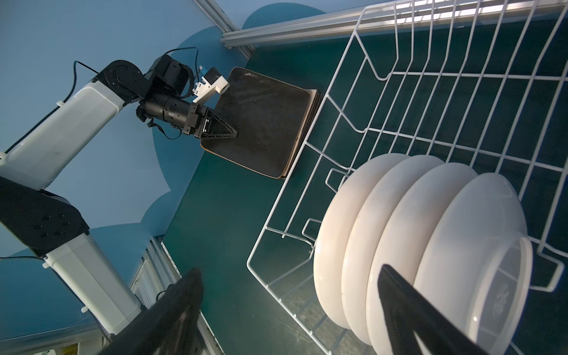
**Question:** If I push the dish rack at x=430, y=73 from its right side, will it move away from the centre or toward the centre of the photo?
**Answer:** toward the centre

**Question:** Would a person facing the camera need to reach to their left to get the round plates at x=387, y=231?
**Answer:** yes

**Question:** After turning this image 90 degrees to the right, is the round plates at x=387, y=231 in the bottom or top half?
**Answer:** bottom

